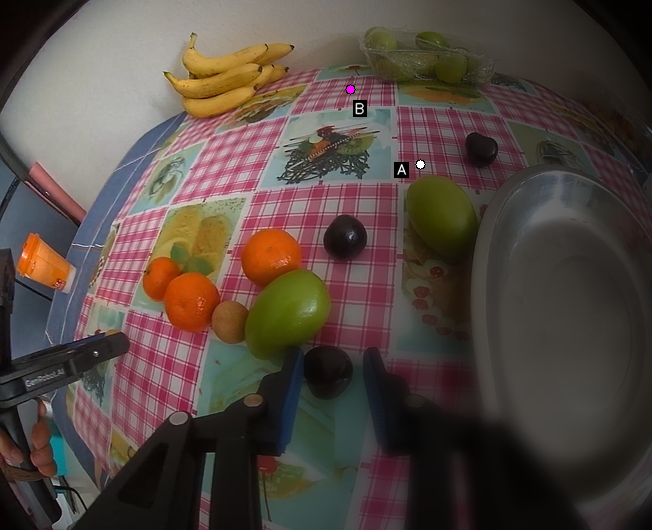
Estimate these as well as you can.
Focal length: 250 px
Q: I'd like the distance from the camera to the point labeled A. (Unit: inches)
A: 6.9 inches
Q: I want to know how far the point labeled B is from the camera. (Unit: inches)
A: 9.8 inches
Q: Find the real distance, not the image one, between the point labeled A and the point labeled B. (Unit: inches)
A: 7.1 inches
